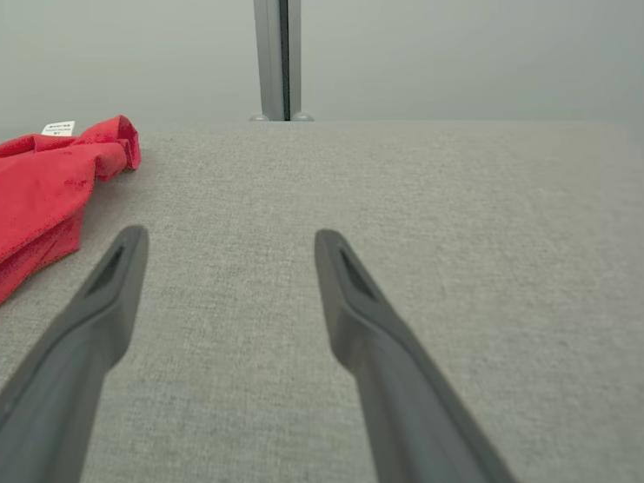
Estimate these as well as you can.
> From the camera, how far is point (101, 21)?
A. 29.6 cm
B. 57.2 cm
B.
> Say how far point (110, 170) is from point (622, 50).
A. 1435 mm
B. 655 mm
B.
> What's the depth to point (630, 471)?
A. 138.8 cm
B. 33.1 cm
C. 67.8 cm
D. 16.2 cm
D.
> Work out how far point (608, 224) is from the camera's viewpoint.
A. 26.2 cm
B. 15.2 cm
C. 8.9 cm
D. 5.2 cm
A.
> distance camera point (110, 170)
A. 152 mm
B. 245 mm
B.
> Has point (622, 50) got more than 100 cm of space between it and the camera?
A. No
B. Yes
A.
